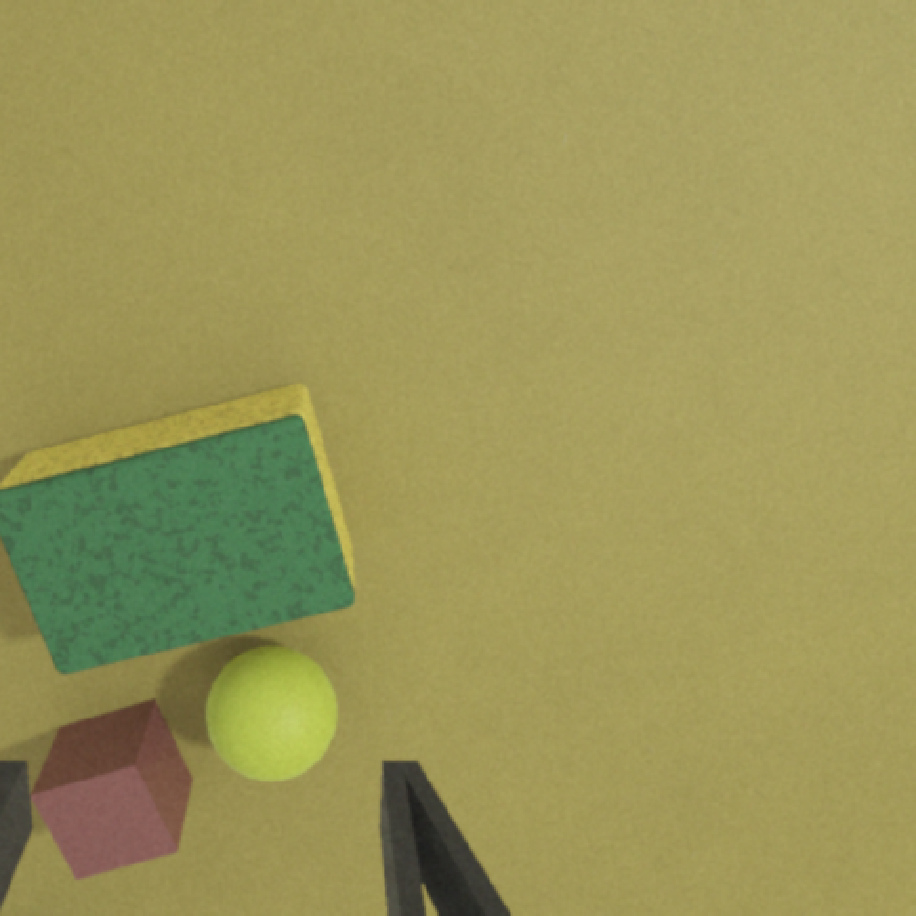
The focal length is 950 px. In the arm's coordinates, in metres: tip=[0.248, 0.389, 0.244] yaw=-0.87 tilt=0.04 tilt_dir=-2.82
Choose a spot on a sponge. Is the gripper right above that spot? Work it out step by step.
Sponge: at (178, 531)
Spot straight below the gripper: (283, 353)
Gap right in the image ≈ -0.026 m
Gap up in the image ≈ -0.041 m
Image right, in the arm's axes = (cos(yaw), sin(yaw)) = (cos(-0.87), sin(-0.87)) = (0.645, -0.764)
Image up, in the arm's axes = (-sin(yaw), cos(yaw)) = (0.764, 0.645)
Move = gap right * image right + gap up * image up = -0.026 * (0.645, -0.764) + (-0.041) * (0.764, 0.645) = (-0.048, -0.007) m
New position = tip + move = (0.248, 0.389) + (-0.048, -0.007) = (0.200, 0.382) m
Length of the move = sqrt((-0.048)^2 + (-0.007)^2) = 0.049 m
Lined up (within 0.02 m)? 0.049 >= 0.02, so no
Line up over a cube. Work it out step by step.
Cube: at (113, 791)
Spot straight below the gripper: (283, 353)
Gap right in the image ≈ -0.049 m
Gap up in the image ≈ -0.126 m
Image right, in the arm's axes = (cos(yaw), sin(yaw)) = (cos(-0.87), sin(-0.87)) = (0.645, -0.764)
Image up, in the arm's axes = (-sin(yaw), cos(yaw)) = (0.764, 0.645)
Move = gap right * image right + gap up * image up = -0.049 * (0.645, -0.764) + (-0.126) * (0.764, 0.645) = (-0.128, -0.044) m
New position = tip + move = (0.248, 0.389) + (-0.128, -0.044) = (0.120, 0.345) m
Length of the move = sqrt((-0.128)^2 + (-0.044)^2) = 0.135 m
Lined up before the move (within 0.02 m)? 0.135 >= 0.02, so no
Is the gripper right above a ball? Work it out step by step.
Ball: at (271, 712)
Spot straight below the gripper: (283, 353)
Gap right in the image ≈ -0.001 m
Gap up in the image ≈ -0.096 m
Image right, in the arm's axes = (cos(yaw), sin(yaw)) = (cos(-0.87), sin(-0.87)) = (0.645, -0.764)
Image up, in the arm's axes = (-sin(yaw), cos(yaw)) = (0.764, 0.645)
Move = gap right * image right + gap up * image up = -0.001 * (0.645, -0.764) + (-0.096) * (0.764, 0.645) = (-0.074, -0.061) m
New position = tip + move = (0.248, 0.389) + (-0.074, -0.061) = (0.174, 0.328) m
Length of the move = sqrt((-0.074)^2 + (-0.061)^2) = 0.096 m
Lined up (within 0.02 m)? 0.096 >= 0.02, so no
